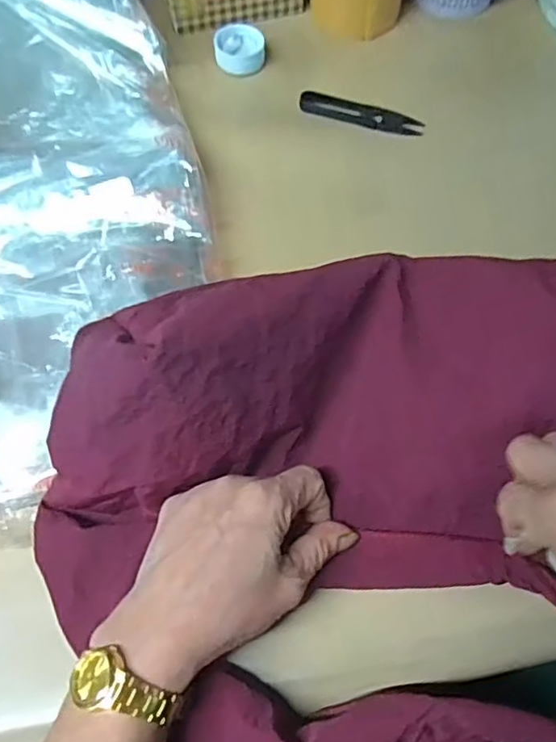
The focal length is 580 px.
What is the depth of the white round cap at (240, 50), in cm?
49.1
